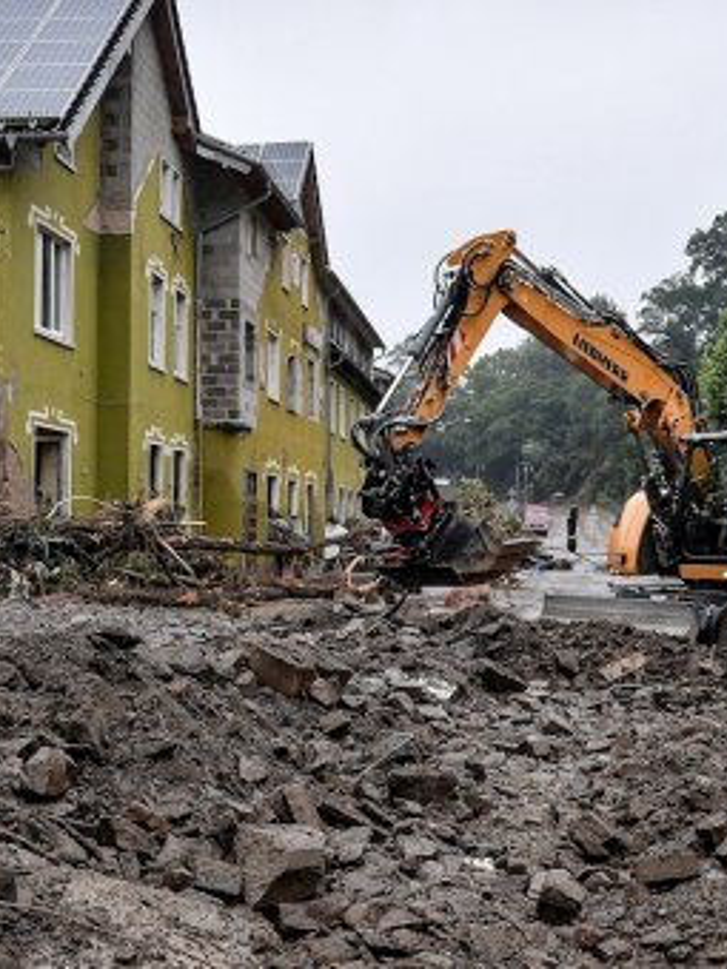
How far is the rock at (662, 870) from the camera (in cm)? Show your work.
Opposite edges: (633, 877), (702, 862)
Real size ≈ 31.5 cm
Size in pixels = √((702 - 633)² + (877 - 862)²) = 71 px
Focal length ≈ 1230 px
Distance = focal length · real size / size in pixels = 1230 · 31.5 / 71 = 545.7 cm
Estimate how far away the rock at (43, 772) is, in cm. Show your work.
Opposite edges: (19, 773), (72, 772)
Real size ≈ 22.7 cm
Size in pixels = √((72 - 19)² + (773 - 772)²) = 53 px
Distance = focal length · real size / size in pixels = 1230 · 22.7 / 53 = 526.8 cm
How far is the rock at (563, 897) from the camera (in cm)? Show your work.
Opposite edges: (532, 895), (588, 895)
Real size ≈ 22.8 cm
Size in pixels = 588 - 532 = 56 px
Distance = focal length · real size / size in pixels = 1230 · 22.8 / 56 = 500.8 cm
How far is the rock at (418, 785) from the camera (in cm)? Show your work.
Opposite edges: (387, 777), (455, 791)
Real size ≈ 36.0 cm
Size in pixels = √((455 - 387)² + (791 - 777)²) = 69 px
Distance = focal length · real size / size in pixels = 1230 · 36.0 / 69 = 641.7 cm
